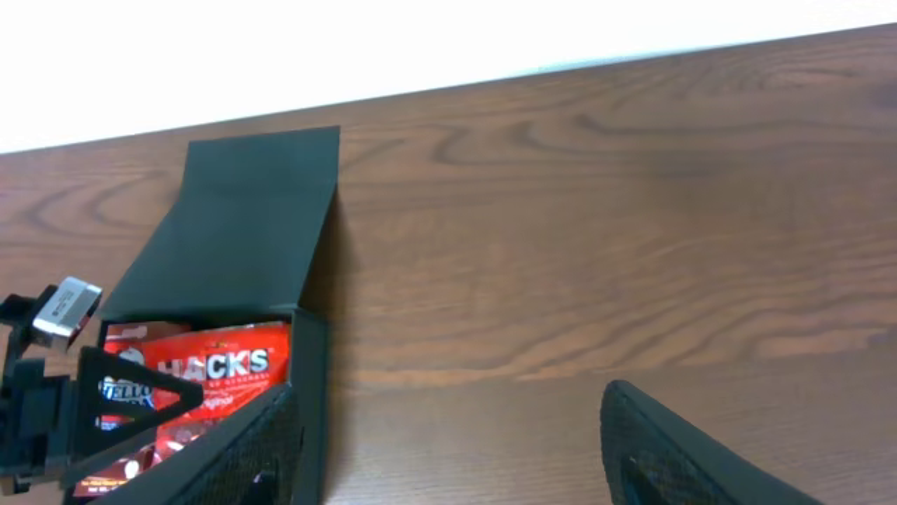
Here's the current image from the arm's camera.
how far is the container at pixel 311,407 in front of gripper along the direction its pointing
(in m)
Answer:
0.253
Lateral shift needed to align the end effector with the container at pixel 311,407, in m? Count right as positive.
Answer:
-0.126
